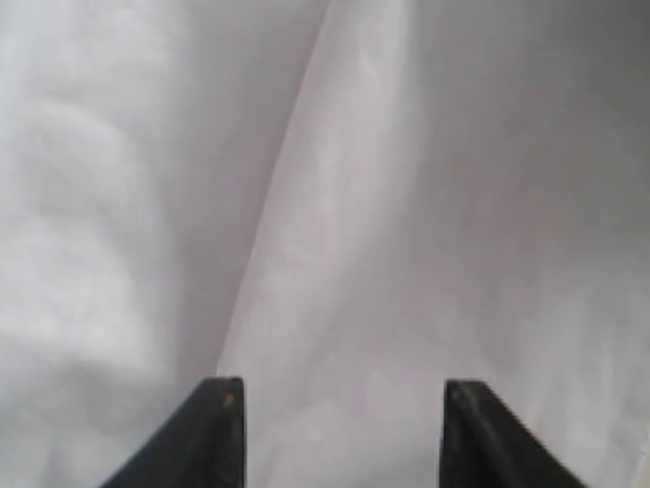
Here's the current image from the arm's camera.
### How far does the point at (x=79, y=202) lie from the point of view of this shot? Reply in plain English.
Roughly 20 cm from the viewpoint.

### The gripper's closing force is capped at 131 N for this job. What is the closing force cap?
131 N

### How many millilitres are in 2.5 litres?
2500 millilitres

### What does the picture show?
A gripper's two dark fingers are open in front of a pale, creased sheet of what looks like fabric.

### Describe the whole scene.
Wrinkled, whitish-grey material that looks like cloth fills almost the entire view, with a long fold or edge running down from the top. Two dark gripper fingers reach in from the bottom, spaced apart. The image is soft and blurry, with shadows along the folds.

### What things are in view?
Pale wrinkled material, two dark gripper fingers

